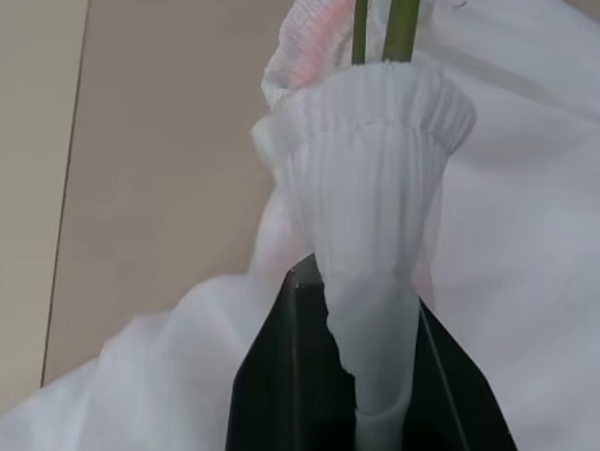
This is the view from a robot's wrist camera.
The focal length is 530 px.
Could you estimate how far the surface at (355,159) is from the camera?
About 0.06 metres.
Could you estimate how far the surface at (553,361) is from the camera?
About 0.21 metres.
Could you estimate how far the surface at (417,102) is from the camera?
About 0.07 metres.
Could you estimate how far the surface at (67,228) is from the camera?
About 0.29 metres.
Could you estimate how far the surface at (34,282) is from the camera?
About 0.28 metres.
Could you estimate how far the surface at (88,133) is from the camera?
About 0.31 metres.
